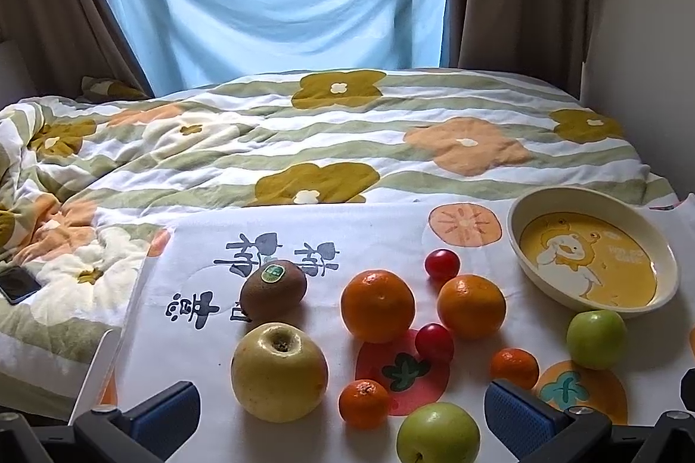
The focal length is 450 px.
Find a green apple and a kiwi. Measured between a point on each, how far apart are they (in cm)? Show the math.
Green apple: pixel (437, 442), depth ~ 26.0 cm
Kiwi: pixel (275, 288), depth ~ 38.5 cm
Gap across the image ~ 15.1 cm
Depth gap = 38.5 - 26.0 = 12.5 cm
Straight-line distance = sqrt(gap across the image**2 + depth gap**2) = sqrt(15.1**2 + 12.5**2) = 19.6 cm
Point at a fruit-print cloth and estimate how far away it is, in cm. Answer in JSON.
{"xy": [195, 304], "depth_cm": 41.9}
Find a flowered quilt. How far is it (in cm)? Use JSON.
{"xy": [63, 189], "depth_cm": 96.1}
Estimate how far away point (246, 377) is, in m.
0.298
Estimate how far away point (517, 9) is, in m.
1.274
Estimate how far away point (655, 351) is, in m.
0.341
